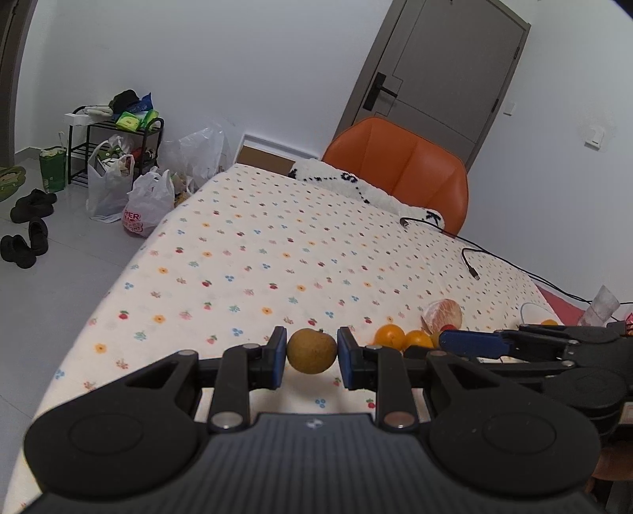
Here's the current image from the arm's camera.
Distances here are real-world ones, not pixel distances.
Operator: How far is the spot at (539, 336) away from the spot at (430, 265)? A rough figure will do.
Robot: That's roughly 26 centimetres.
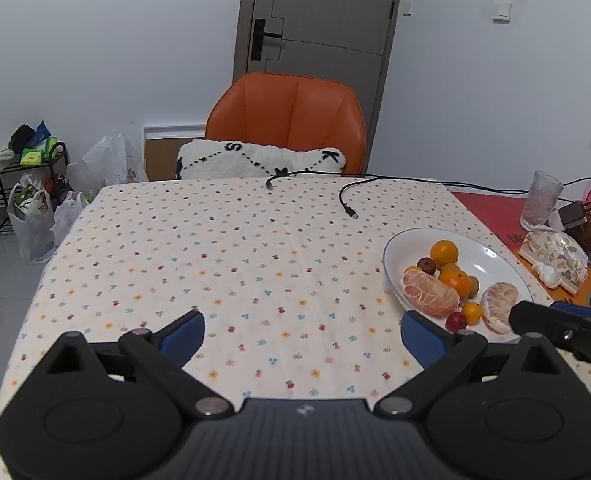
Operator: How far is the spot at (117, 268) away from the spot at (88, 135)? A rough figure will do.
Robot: That's roughly 161 centimetres.
